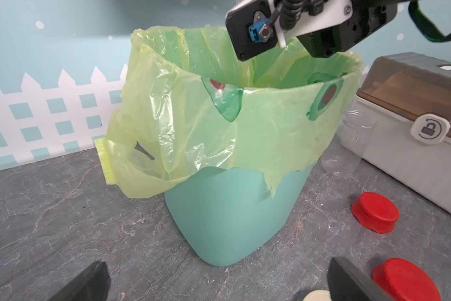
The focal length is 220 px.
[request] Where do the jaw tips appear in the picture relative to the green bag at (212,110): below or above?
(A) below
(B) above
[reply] A
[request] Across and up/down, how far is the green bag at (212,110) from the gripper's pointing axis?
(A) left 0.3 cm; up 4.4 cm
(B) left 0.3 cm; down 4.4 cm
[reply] A
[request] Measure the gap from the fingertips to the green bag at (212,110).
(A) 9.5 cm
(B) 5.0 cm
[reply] A
